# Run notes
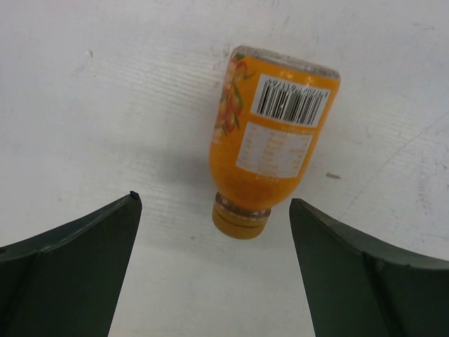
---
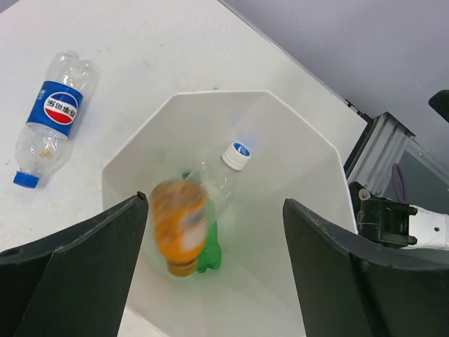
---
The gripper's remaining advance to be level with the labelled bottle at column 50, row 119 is 0.24 m.
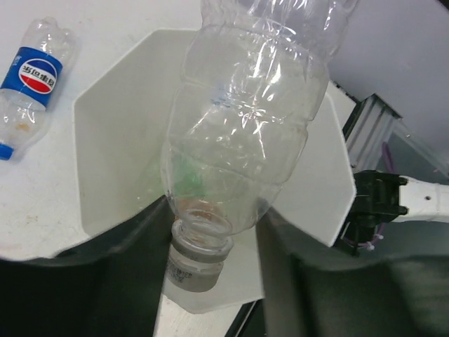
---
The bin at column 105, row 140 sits 0.12 m from the gripper's fingertips.
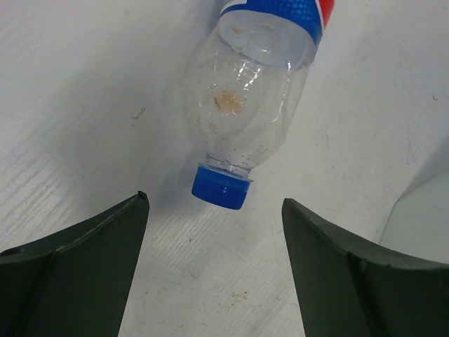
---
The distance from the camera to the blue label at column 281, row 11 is 0.12 m.
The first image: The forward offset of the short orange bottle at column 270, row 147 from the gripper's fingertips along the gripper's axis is 0.02 m.
